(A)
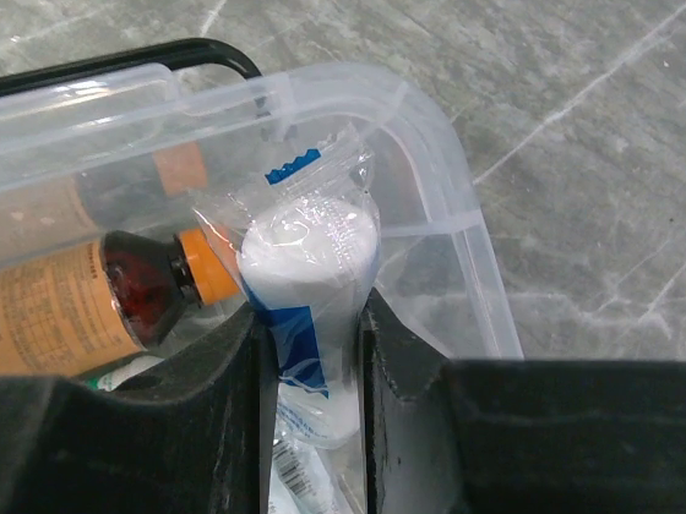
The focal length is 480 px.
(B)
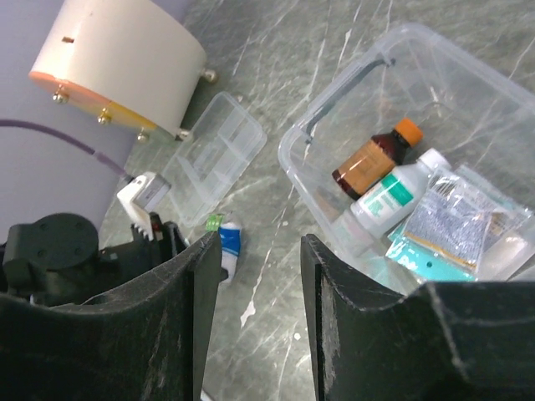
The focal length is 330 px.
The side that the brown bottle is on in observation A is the left.
